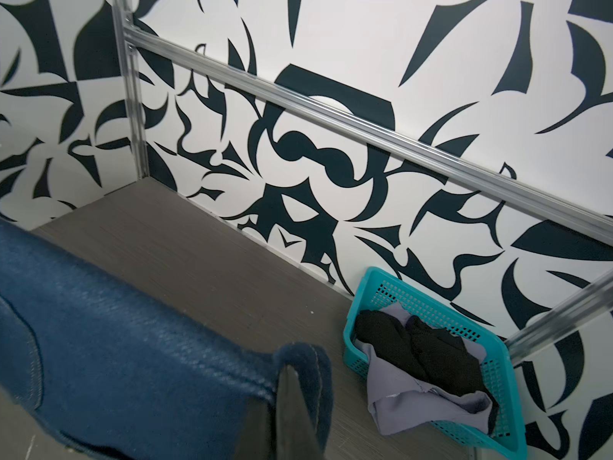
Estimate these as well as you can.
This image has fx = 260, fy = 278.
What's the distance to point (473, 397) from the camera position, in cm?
49.6 cm
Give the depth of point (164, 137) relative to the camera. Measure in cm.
82.1 cm
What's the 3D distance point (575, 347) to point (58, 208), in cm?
128.3 cm
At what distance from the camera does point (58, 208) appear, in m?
0.675 m
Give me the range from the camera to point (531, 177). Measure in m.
0.505 m
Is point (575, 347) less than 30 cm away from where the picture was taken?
No
